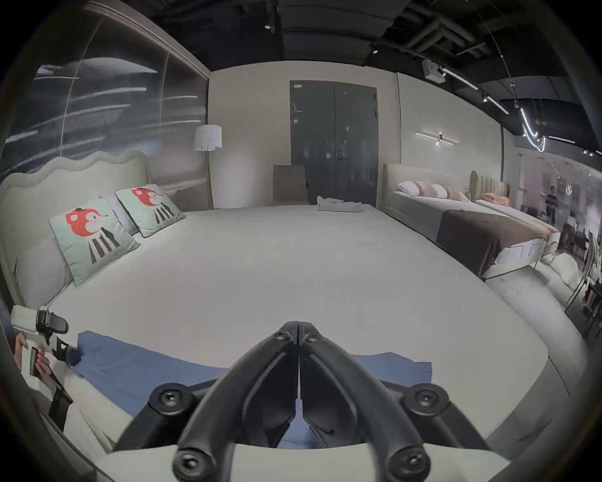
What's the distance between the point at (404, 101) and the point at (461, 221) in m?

2.54

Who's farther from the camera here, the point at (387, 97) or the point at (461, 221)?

point at (387, 97)

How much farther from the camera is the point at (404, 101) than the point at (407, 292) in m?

1.87

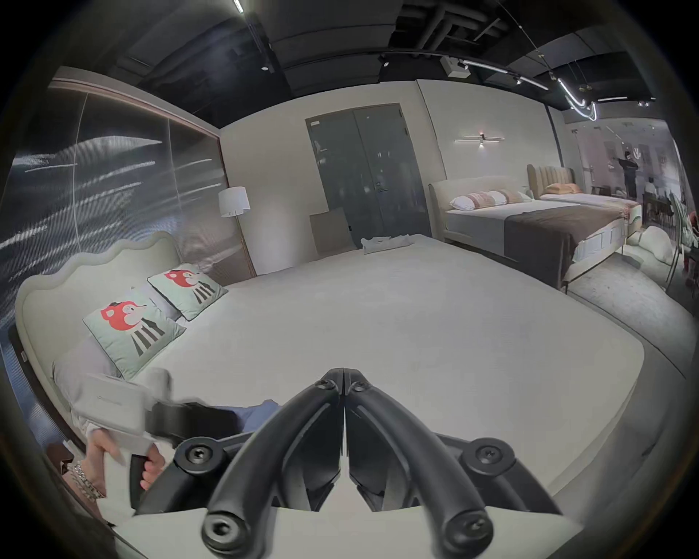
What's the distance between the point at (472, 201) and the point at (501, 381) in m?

2.77

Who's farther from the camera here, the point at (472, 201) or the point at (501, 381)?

point at (472, 201)

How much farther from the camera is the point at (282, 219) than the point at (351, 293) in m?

2.09

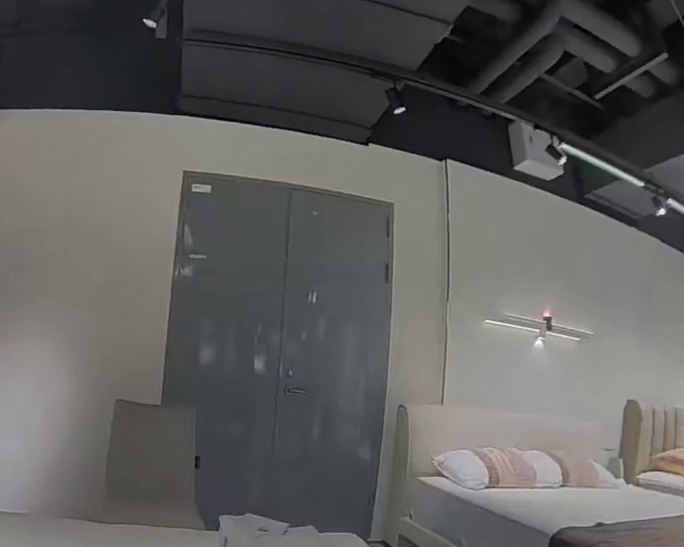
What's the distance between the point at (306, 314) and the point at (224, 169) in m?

1.10

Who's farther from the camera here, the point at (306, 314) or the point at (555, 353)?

point at (555, 353)

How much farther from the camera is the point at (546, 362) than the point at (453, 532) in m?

1.39

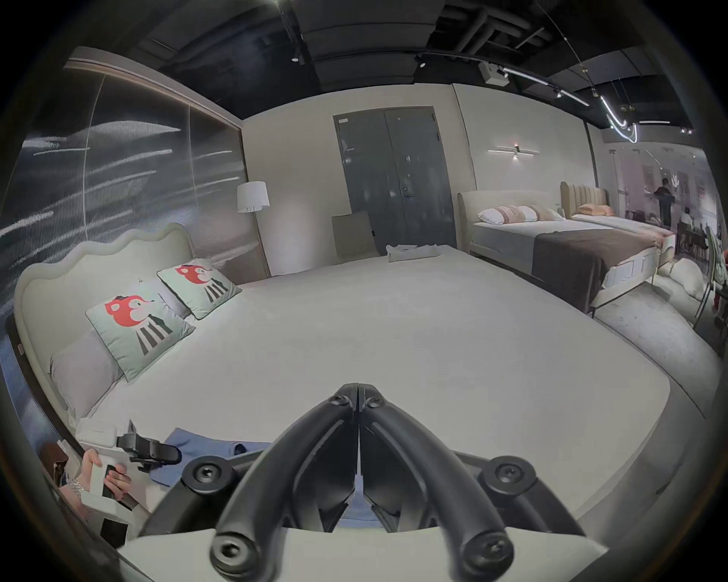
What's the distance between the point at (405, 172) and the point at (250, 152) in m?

2.28

